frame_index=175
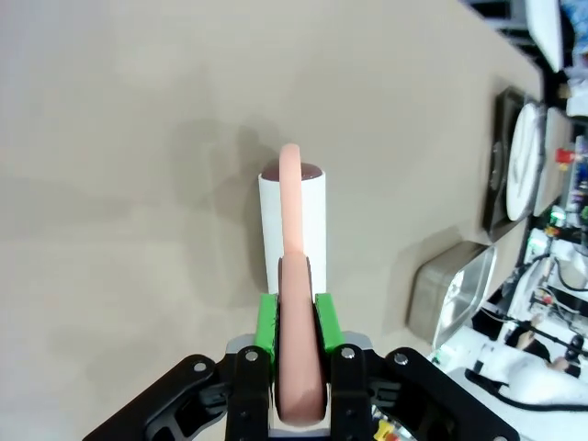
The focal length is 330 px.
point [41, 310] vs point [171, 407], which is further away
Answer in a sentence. Point [41, 310] is more distant.
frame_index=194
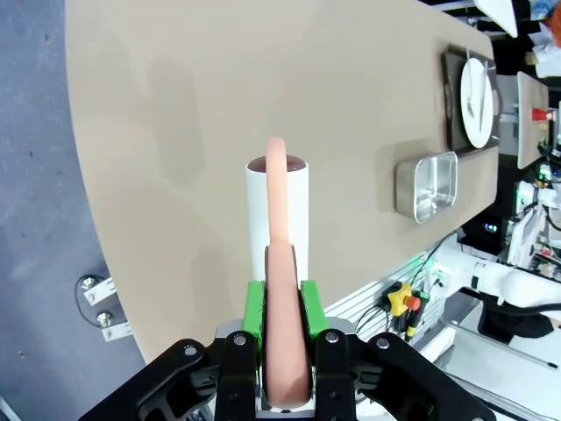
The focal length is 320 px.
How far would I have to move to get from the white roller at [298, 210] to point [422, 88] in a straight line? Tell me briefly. About 57.8 cm.
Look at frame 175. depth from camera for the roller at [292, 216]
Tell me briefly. About 15.8 cm.
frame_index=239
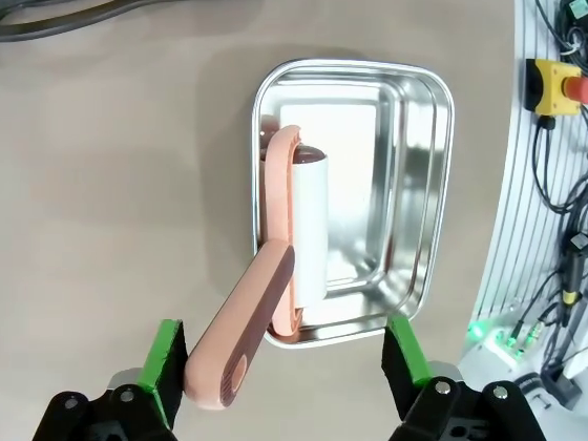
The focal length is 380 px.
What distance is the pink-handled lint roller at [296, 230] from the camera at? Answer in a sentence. That's 22.3 cm.
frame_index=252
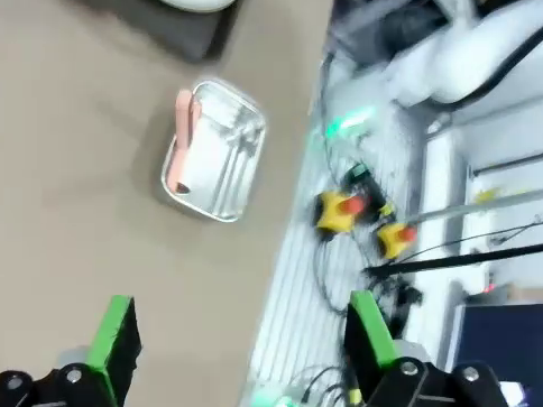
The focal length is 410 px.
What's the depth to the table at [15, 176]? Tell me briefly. Approximately 41.8 cm.
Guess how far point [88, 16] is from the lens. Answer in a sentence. The camera is 50.3 cm from point [88, 16].
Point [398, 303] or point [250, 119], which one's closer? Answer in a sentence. Point [250, 119] is closest.
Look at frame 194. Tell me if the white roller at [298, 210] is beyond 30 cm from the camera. No
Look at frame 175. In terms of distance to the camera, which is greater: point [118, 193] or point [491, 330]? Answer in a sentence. Point [491, 330] is the more distant one.
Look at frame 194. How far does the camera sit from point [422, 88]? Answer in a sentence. It's roughly 60.9 cm from the lens.
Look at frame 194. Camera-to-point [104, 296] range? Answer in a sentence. I'd say 107.6 cm.
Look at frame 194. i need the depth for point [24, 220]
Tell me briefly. 90.2 cm or so.
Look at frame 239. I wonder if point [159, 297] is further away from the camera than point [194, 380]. Yes
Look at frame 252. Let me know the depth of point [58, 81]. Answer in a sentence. I'd estimate 46.8 cm.
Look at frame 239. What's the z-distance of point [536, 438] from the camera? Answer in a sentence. It's roughly 7.0 cm from the lens.
